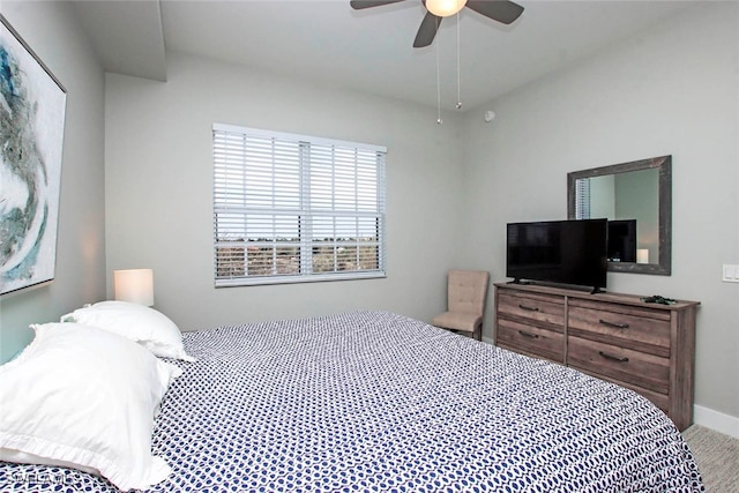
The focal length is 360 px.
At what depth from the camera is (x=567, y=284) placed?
10.6 ft

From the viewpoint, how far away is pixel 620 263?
2.96 meters

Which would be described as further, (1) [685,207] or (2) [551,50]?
(2) [551,50]

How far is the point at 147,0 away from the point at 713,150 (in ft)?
12.2

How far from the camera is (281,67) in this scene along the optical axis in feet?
11.0

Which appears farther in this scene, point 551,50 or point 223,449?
point 551,50

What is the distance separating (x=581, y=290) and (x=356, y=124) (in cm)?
276

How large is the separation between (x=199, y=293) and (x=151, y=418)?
2.26 metres

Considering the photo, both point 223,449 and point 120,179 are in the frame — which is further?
point 120,179

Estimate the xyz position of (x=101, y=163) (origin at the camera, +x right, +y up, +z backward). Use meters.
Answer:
(-2.04, 0.63, -2.70)

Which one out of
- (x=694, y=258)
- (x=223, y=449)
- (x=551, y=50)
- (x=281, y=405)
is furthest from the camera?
(x=551, y=50)

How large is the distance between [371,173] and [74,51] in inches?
103

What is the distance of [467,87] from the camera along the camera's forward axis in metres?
3.82

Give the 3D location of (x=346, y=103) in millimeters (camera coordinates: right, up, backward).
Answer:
(-243, 1542, -3834)

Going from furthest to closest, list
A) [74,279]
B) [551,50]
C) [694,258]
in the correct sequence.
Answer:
[551,50] → [694,258] → [74,279]

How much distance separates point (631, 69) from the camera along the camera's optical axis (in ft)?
9.50

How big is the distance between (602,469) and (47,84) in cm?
256

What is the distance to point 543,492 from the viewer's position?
966mm

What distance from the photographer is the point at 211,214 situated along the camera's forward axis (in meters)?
3.20

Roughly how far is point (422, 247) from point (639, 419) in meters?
3.08

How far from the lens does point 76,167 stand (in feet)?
6.97

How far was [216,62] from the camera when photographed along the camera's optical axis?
10.5 ft

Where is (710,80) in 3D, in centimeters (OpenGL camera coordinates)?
(236, 115, -246)
